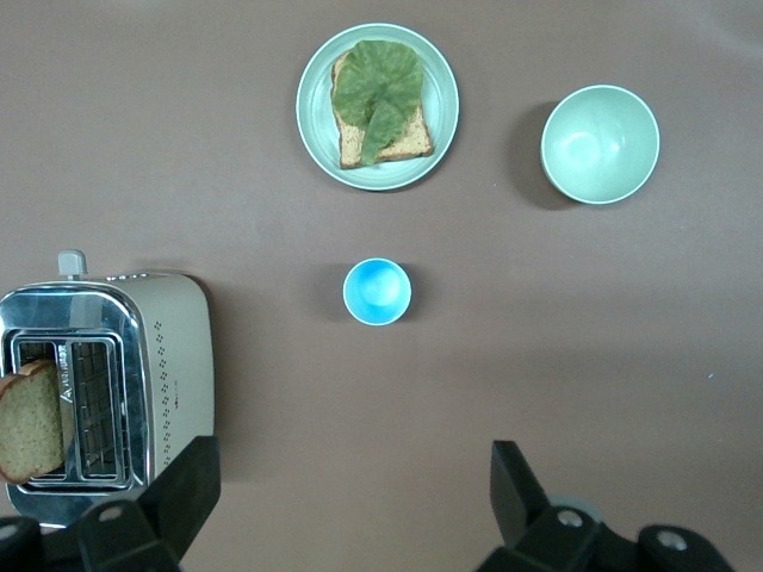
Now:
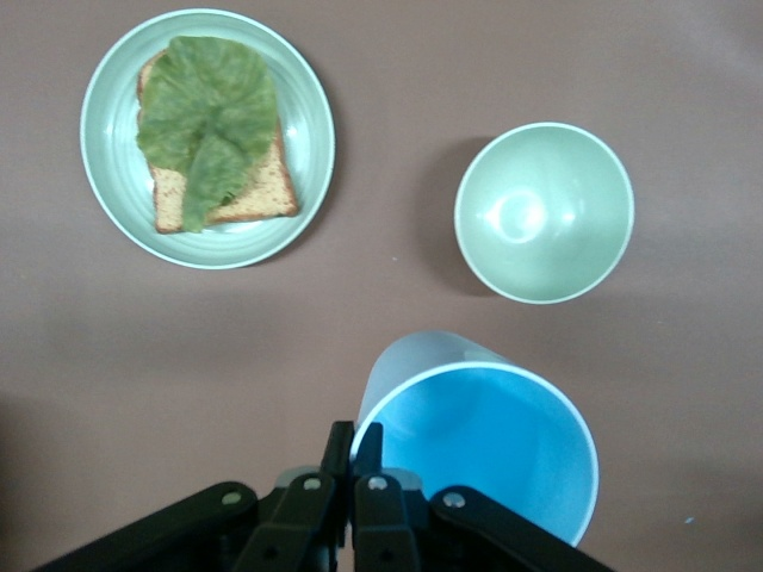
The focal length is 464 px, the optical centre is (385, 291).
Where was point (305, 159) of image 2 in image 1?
[436, 118]
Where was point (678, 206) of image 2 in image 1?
[692, 144]
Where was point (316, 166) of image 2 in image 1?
[443, 122]
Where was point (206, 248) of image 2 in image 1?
[369, 179]
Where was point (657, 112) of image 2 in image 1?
[674, 80]
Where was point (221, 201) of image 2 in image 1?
[387, 143]
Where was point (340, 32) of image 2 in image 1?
[458, 36]
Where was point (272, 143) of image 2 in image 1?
[417, 107]
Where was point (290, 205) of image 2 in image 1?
[428, 147]
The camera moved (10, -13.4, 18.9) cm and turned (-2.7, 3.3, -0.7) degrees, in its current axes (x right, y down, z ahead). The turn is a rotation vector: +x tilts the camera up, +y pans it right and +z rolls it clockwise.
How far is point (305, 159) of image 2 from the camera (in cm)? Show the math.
Match in image 1: (436, 118)
Lens distortion: small
Without the rotation = (436, 118) rotated by (2.7, -3.3, 0.7) degrees = (412, 94)
Parallax in x = 412 − 305 = 107 px
Pixels from centre = 412 − 385 = 27 px
Depth = (focal length × move right − pixels from centre × move ahead) / parallax = (464 × 10 − 27 × 18.9) / 107 = (4640 − 510.3) / 107 = 4129.7 / 107 = 38.6 cm
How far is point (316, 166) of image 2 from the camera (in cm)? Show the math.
Match in image 1: (443, 122)
Lens distortion: small
Without the rotation = (443, 122) rotated by (2.7, -3.3, 0.7) degrees = (419, 98)
Parallax in x = 419 − 316 = 103 px
Pixels from centre = 419 − 385 = 34 px
Depth = (focal length × move right − pixels from centre × move ahead) / parallax = (464 × 10 − 34 × 18.9) / 103 = (4640 − 642.6) / 103 = 3997.4 / 103 = 38.8 cm
